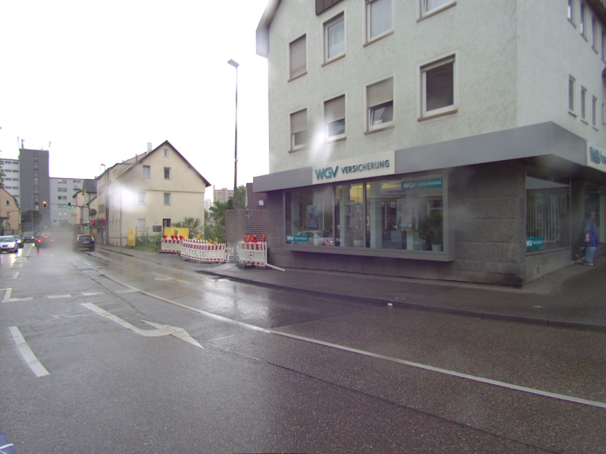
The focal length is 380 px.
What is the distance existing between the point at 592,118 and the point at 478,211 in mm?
7715

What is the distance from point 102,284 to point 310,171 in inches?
313

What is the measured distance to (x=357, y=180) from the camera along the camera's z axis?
477 inches

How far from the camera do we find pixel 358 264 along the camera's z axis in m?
12.6

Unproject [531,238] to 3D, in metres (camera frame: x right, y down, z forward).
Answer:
(5.41, 0.26, 9.46)

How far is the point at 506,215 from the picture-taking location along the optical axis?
9.37 metres

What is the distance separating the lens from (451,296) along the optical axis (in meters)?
10.5

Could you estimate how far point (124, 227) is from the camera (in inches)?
1546

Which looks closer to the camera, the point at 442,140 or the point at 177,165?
the point at 442,140

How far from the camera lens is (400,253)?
1105cm

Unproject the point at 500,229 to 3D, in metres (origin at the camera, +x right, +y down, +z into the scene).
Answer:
(4.71, 0.05, 9.45)

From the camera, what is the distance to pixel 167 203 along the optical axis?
42526mm

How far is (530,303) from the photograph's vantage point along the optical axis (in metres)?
7.74

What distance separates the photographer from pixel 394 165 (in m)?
10.8

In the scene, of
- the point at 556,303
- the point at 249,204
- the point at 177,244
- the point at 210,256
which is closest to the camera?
the point at 556,303

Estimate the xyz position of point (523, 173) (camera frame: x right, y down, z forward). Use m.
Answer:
(5.09, -1.21, 9.19)

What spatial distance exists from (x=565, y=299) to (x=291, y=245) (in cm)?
864

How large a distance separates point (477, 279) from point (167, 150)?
129ft

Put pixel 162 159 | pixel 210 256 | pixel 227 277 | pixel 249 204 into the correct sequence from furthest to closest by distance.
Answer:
1. pixel 249 204
2. pixel 162 159
3. pixel 210 256
4. pixel 227 277

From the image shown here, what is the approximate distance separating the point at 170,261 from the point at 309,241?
1192 cm

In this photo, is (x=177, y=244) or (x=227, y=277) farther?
(x=177, y=244)

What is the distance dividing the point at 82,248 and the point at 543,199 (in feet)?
114
